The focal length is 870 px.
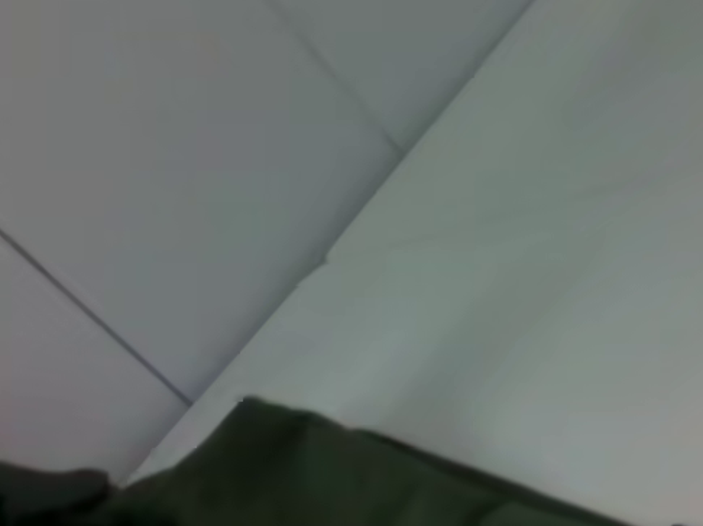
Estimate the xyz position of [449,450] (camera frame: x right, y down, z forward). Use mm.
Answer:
(53, 102, 479)

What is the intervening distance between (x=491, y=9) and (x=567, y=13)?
0.15 metres

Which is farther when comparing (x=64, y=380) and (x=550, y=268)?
(x=64, y=380)

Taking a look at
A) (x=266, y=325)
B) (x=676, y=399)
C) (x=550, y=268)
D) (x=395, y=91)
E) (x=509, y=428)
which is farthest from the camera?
(x=395, y=91)

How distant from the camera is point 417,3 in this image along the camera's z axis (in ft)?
3.51

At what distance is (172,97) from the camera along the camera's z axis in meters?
0.91

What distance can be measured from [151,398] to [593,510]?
0.59 meters

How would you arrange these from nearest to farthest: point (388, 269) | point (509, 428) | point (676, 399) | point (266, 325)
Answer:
point (676, 399)
point (509, 428)
point (388, 269)
point (266, 325)

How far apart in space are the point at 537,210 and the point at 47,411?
0.49 metres

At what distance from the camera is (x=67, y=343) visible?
846mm

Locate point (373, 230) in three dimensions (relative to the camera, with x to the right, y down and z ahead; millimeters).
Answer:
(23, -33, 892)

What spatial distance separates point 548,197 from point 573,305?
6.31 inches

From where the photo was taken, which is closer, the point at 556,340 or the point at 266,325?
the point at 556,340

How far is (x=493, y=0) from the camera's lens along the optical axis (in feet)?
3.69

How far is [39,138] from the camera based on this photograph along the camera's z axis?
847 millimetres

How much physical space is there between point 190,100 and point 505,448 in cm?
59.8

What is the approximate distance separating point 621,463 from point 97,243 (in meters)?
0.62

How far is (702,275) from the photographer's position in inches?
17.21

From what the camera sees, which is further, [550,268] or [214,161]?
[214,161]

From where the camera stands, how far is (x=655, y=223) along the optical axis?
1.664ft

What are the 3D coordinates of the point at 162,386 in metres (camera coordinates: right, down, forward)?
(-0.187, 0.123, 0.888)

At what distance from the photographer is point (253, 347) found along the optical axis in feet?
2.89

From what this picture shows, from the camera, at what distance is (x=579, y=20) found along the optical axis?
940mm
